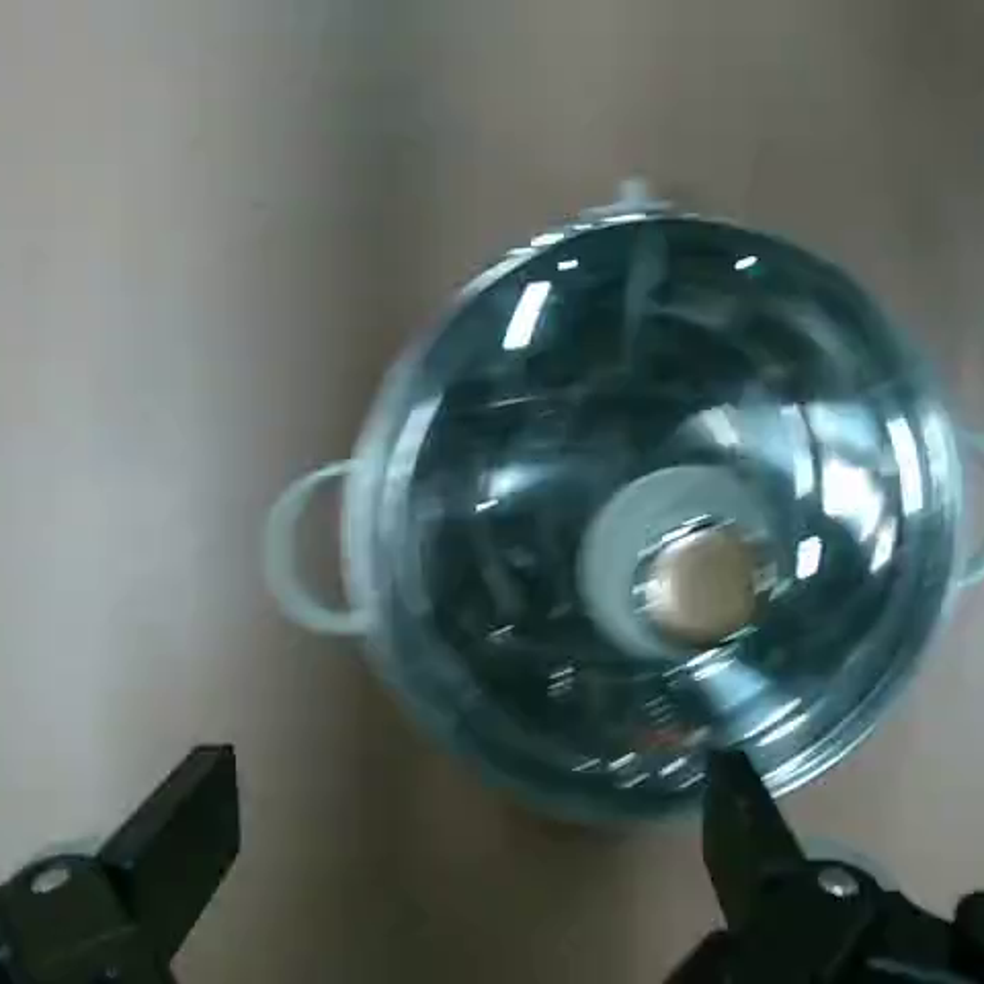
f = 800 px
Input: How far should the hand move laterally to line up with the knob in metres? Format: JSON Count right as positive.
Output: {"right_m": 0.06}
Input: Ignoring left-right and up-down, how far ahead of the fingers along the tool axis is the knob in metres? Format: JSON
Output: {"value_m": 0.09}
